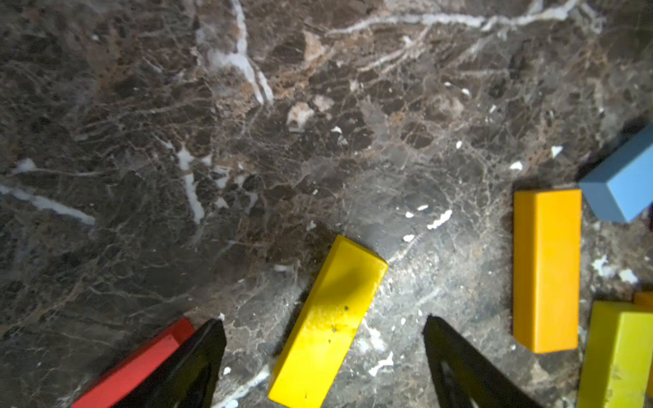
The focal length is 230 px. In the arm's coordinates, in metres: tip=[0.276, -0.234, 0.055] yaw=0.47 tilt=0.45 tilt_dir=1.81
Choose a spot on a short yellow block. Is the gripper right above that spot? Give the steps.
Short yellow block: pixel (329, 325)
Going straight down, the gripper lands at: (316, 303)
Error right in the picture ≈ 0.007 m
Error up in the picture ≈ -0.011 m
Picture right, in the arm's axes = (cos(yaw), sin(yaw)) = (cos(0.47), sin(0.47)) = (0.892, 0.453)
Picture up, in the arm's axes = (-sin(yaw), cos(yaw)) = (-0.453, 0.892)
Move = error right · picture right + error up · picture up = 0.007 · (0.892, 0.453) + (-0.011) · (-0.453, 0.892) = (0.011, -0.007) m
Target = tip + move = (0.276, -0.234) + (0.011, -0.007) = (0.287, -0.241) m
Distance to move = √(0.011² + (-0.007)²) = 0.013 m
Lined up (within 0.02 m)? 0.013 < 0.02, so yes
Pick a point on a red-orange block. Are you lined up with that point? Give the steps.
Red-orange block: pixel (141, 364)
Going straight down, the gripper lands at: (316, 303)
Error right in the picture ≈ -0.086 m
Error up in the picture ≈ -0.027 m
Picture right, in the arm's axes = (cos(yaw), sin(yaw)) = (cos(0.47), sin(0.47)) = (0.892, 0.453)
Picture up, in the arm's axes = (-sin(yaw), cos(yaw)) = (-0.453, 0.892)
Move = error right · picture right + error up · picture up = -0.086 · (0.892, 0.453) + (-0.027) · (-0.453, 0.892) = (-0.064, -0.063) m
Target = tip + move = (0.276, -0.234) + (-0.064, -0.063) = (0.212, -0.297) m
Distance to move = √((-0.064)² + (-0.063)²) = 0.090 m
Lined up (within 0.02 m)? 0.090 ≥ 0.02, so no
